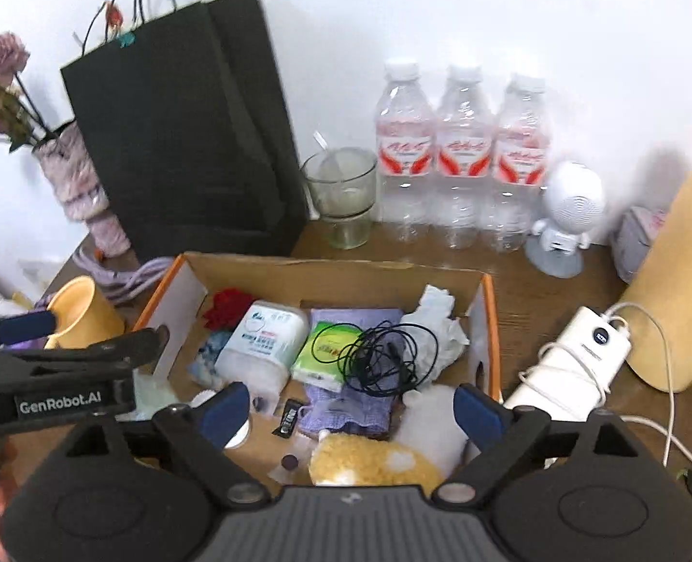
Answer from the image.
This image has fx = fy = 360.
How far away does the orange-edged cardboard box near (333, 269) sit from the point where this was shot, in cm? 35.1 cm
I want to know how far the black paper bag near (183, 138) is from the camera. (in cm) 32.8 cm
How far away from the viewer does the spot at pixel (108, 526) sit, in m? 0.038 m
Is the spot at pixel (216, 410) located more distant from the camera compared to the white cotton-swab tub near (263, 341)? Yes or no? No
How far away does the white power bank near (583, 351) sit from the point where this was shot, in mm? 276 mm
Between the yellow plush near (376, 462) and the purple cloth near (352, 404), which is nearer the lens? The yellow plush
